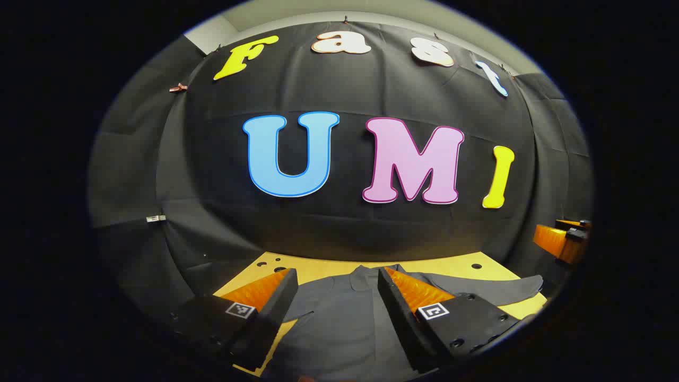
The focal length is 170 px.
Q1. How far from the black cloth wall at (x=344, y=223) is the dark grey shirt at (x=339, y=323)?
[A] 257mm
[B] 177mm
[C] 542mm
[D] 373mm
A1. D

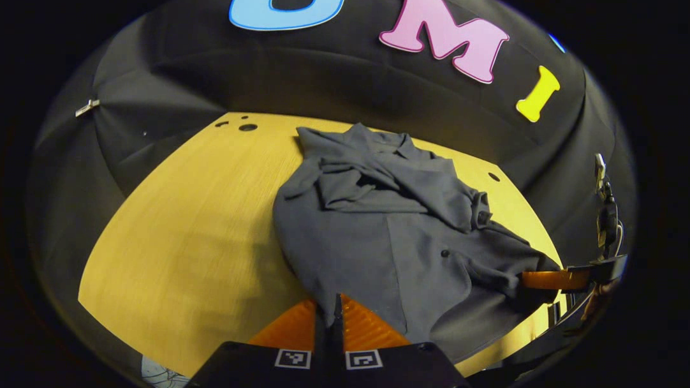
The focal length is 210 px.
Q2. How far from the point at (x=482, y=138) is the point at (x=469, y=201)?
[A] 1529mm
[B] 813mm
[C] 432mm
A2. C

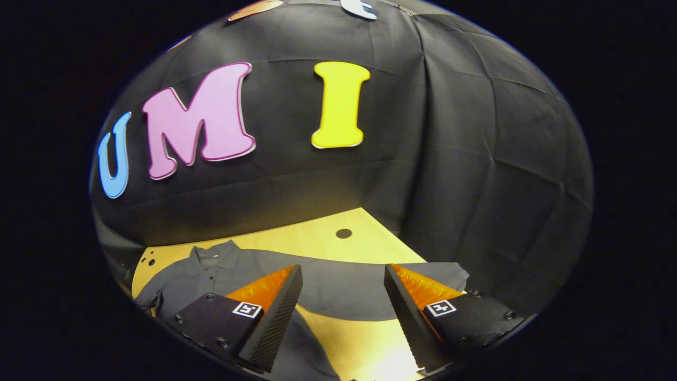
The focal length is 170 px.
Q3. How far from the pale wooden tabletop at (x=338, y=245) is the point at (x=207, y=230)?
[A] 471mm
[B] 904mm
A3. A

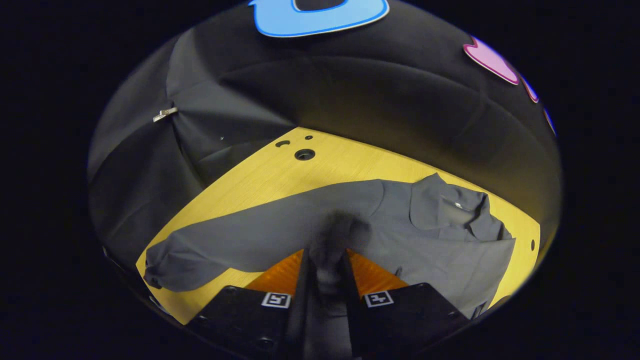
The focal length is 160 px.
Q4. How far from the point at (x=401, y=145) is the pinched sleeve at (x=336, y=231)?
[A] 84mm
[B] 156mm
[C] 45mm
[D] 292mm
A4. D

